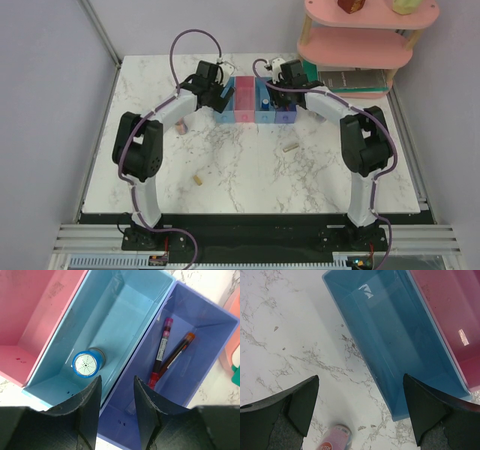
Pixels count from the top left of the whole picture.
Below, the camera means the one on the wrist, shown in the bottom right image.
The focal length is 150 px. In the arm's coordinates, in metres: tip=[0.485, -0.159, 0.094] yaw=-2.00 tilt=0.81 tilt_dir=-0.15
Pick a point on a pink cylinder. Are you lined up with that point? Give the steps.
Pink cylinder: at (335, 439)
Spot straight below the gripper: (375, 367)
Offset right in the picture ≈ -0.053 m
Offset up in the picture ≈ -0.106 m
Picture right, in the arm's axes = (cos(yaw), sin(yaw)) = (cos(-2.00), sin(-2.00)) = (-0.416, -0.909)
Picture up, in the arm's axes = (-sin(yaw), cos(yaw)) = (0.909, -0.416)
Move = offset right · picture right + offset up · picture up = -0.053 · (-0.416, -0.909) + (-0.106) · (0.909, -0.416) = (-0.074, 0.092) m
New position = tip + move = (0.485, -0.159) + (-0.074, 0.092) = (0.411, -0.067) m
Distance to move = √((-0.074)² + 0.092²) = 0.118 m
Lined up (within 0.02 m)? 0.118 ≥ 0.02, so no
